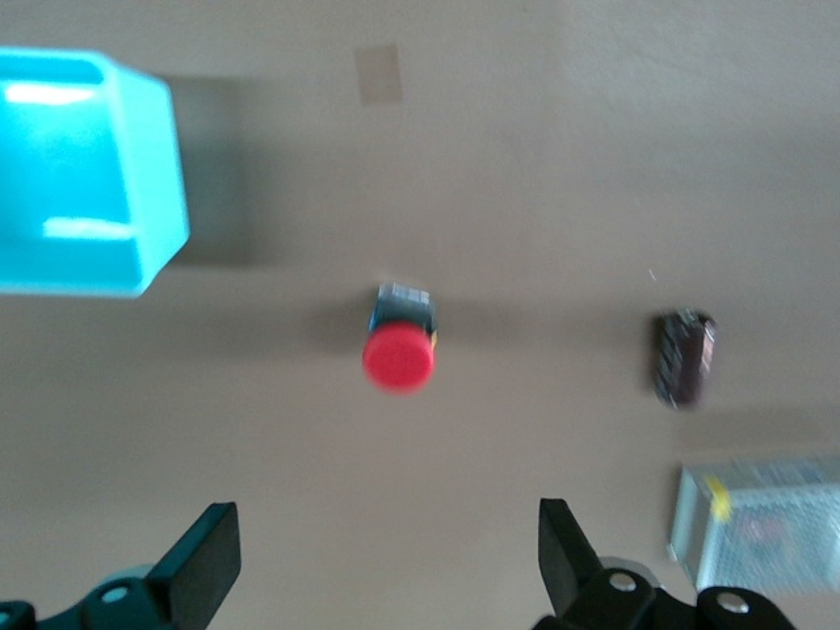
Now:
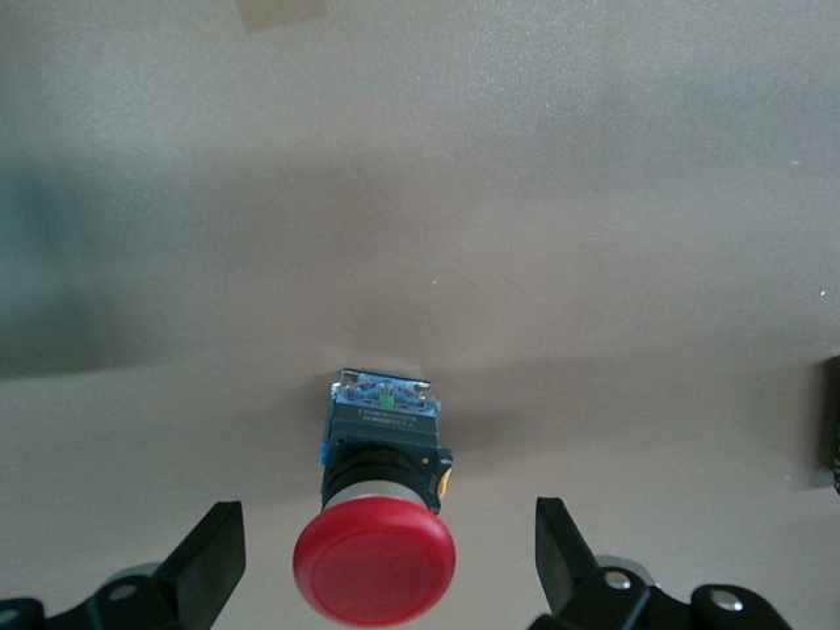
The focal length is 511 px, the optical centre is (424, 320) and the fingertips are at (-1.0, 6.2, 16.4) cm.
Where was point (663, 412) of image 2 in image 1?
[559, 336]
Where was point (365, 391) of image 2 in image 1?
[396, 292]
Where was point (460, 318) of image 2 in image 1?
[451, 262]
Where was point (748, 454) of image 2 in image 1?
[608, 367]
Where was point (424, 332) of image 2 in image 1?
[431, 267]
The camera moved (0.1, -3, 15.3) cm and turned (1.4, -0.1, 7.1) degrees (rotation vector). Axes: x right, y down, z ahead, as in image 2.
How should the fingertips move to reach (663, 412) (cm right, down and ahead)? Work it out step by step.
Same point in image 1: (559, 336)
Lens distortion: small
Corrected for the turn = (559, 336) rotated by (-1.4, 0.1, -7.1) degrees = (562, 332)
Parallax in x = 562 - 663 = -101 px
Pixels from centre = 562 - 424 = 138 px
Depth = (focal length * move right - pixels from centre * move ahead) / parallax = (511 * 0.1 - 138 * 15.3) / (-101) = (51.1 - 2111.4) / (-101) = -2060.3 / (-101) = 20.4 cm
Right of the camera = (x - centre x) * depth / focal length = (663 - 424) * 20.4 / 511 = 9.5 cm
Down from the camera = (y - centre y) * depth / focal length = (412 - 320) * 20.4 / 511 = 3.7 cm
From the fingertips = (right, down, depth) - fingertips = (9.5, 3.7, 20.4) - (-1.0, 6.2, 16.4) = (10.5, -2.5, 4.0) cm
Would the fingertips close on that exact spot? no
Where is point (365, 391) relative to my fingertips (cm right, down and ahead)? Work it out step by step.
Same point in image 1: (396, 292)
Lens distortion: small
Corrected for the turn = (396, 292) rotated by (-1.4, 0.1, -7.1) degrees = (394, 308)
Parallax in y = 308 - 391 = -83 px
Pixels from centre = 308 - 320 = -12 px
Depth = (focal length * move down - pixels from centre * move ahead) / parallax = (511 * (-3) - (-12) * 15.3) / (-83) = (-1533 - (-183.6)) / (-83) = -1349.4 / (-83) = 16.3 cm
Right of the camera = (x - centre x) * depth / focal length = (365 - 424) * 16.3 / 511 = -1.9 cm
Down from the camera = (y - centre y) * depth / focal length = (391 - 320) * 16.3 / 511 = 2.3 cm
From the fingertips = (right, down, depth) - fingertips = (-1.9, 2.3, 16.3) - (-1.0, 6.2, 16.4) = (-0.9, -3.9, -0.1) cm
Would the fingertips close on that exact spot? no
